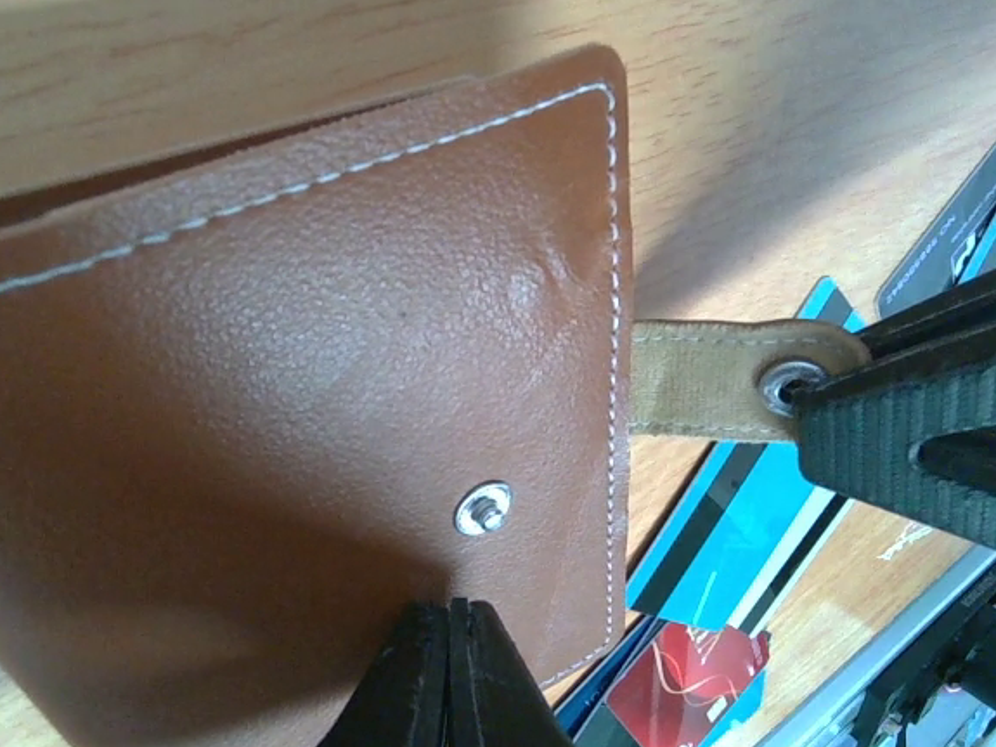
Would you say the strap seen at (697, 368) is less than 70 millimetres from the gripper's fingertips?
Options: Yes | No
Yes

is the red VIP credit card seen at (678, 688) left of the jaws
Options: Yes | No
No

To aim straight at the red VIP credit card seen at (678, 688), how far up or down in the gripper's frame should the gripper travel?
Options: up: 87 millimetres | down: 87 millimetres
down: 87 millimetres

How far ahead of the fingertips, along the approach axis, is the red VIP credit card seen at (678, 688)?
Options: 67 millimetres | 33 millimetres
67 millimetres

